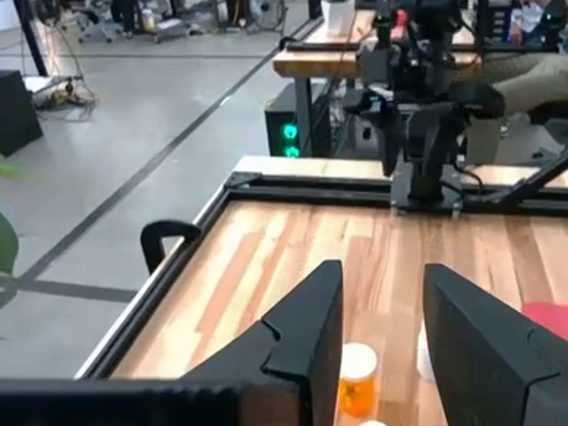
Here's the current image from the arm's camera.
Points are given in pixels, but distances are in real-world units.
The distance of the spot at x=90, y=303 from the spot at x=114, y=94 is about 2.99 metres.
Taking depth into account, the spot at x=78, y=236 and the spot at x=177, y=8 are 4.62 metres apart.
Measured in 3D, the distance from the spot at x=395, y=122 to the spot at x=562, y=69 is 1.79 metres.
